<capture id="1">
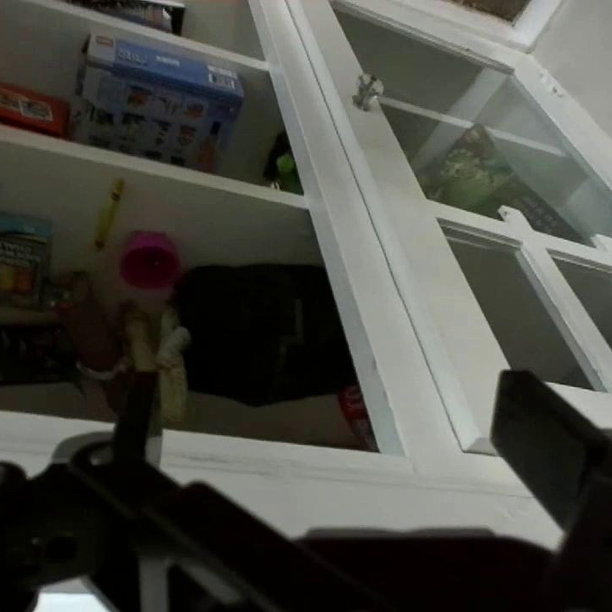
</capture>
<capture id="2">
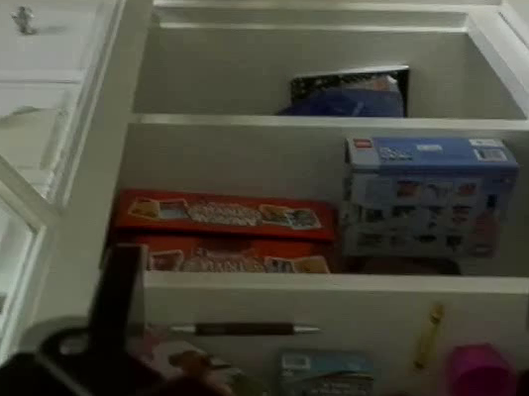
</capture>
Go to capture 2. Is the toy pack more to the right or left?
right

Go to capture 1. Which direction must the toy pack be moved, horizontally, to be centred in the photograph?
right

